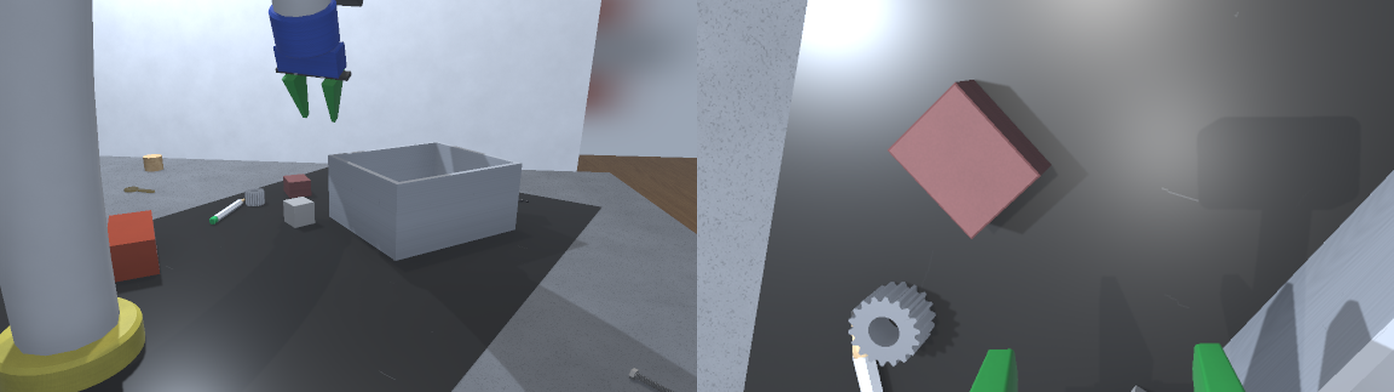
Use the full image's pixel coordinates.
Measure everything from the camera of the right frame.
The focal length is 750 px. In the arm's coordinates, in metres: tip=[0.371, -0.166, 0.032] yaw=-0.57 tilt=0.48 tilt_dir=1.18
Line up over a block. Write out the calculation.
Block: pixel (969, 156)
Where the gripper would land: (1132, 228)
Gap right in the picture ≈ -0.049 m
Gap up in the picture ≈ 0.029 m
Picture right, in the arm's axes = (cos(yaw), sin(yaw)) = (cos(-0.57), sin(-0.57)) = (0.842, -0.540)
Picture up, in the arm's axes = (-sin(yaw), cos(yaw)) = (0.540, 0.842)
Move = gap right × picture right + gap up × picture up = -0.049 × (0.842, -0.540) + 0.029 × (0.540, 0.842) = (-0.026, 0.051) m
Goal = tip + move = (0.371, -0.166) + (-0.026, 0.051) = (0.345, -0.115) m
Length of the move = √((-0.026)² + 0.051²) = 0.057 m
Lined up already (within 0.02 m)? 0.057 ≥ 0.02, so no
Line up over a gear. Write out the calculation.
Gear: pixel (883, 331)
Where the gripper would land: (1132, 228)
Gap right in the picture ≈ -0.089 m
Gap up in the picture ≈ -0.035 m
Picture right, in the arm's axes = (cos(yaw), sin(yaw)) = (cos(-0.57), sin(-0.57)) = (0.842, -0.540)
Picture up, in the arm's axes = (-sin(yaw), cos(yaw)) = (0.540, 0.842)
Move = gap right × picture right + gap up × picture up = -0.089 × (0.842, -0.540) + (-0.035) × (0.540, 0.842) = (-0.094, 0.019) m
Goal = tip + move = (0.371, -0.166) + (-0.094, 0.019) = (0.277, -0.147) m
Length of the move = √((-0.094)² + 0.019²) = 0.096 m
Lined up already (within 0.02 m)? 0.096 ≥ 0.02, so no
